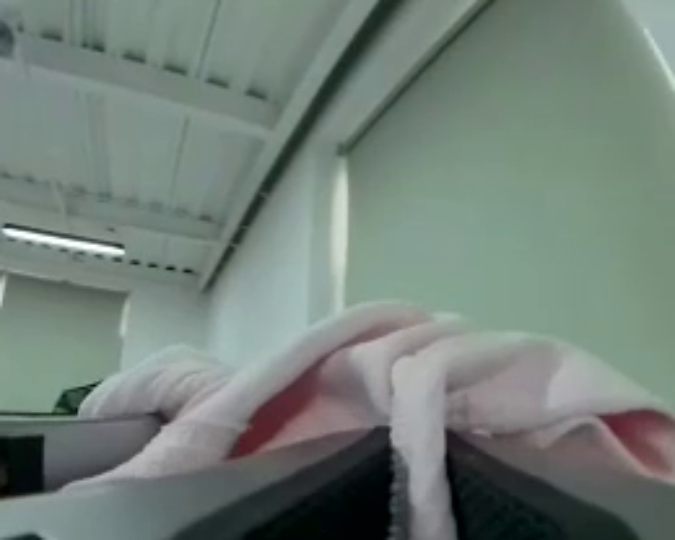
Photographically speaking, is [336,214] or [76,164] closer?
[336,214]

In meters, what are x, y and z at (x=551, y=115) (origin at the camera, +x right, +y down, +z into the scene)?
(0.565, -0.414, 0.901)

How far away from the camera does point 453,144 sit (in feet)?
4.249

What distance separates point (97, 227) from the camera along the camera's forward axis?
4.088 m

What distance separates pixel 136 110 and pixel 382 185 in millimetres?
1856

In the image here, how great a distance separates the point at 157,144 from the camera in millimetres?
2819

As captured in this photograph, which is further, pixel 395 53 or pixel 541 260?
pixel 395 53

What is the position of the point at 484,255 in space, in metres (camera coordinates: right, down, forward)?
(0.421, -0.038, 1.079)

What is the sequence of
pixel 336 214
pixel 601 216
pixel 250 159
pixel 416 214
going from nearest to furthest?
1. pixel 601 216
2. pixel 416 214
3. pixel 336 214
4. pixel 250 159

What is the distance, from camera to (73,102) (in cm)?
235.0

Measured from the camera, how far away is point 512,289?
0.958m

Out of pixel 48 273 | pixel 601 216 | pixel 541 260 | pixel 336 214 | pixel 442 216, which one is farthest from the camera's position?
pixel 48 273

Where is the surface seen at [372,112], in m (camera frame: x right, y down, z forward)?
(0.164, -0.803, 1.914)

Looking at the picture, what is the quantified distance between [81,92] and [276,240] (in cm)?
162.7

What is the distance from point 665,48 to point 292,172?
223.1 cm

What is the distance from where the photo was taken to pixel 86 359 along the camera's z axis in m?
5.130

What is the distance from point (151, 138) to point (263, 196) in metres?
0.967

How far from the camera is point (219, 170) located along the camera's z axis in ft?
10.368

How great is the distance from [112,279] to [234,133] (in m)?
3.756

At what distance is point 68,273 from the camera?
5099 mm

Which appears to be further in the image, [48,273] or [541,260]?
[48,273]

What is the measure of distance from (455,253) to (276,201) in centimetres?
185.0

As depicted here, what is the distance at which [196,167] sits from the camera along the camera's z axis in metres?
3.131
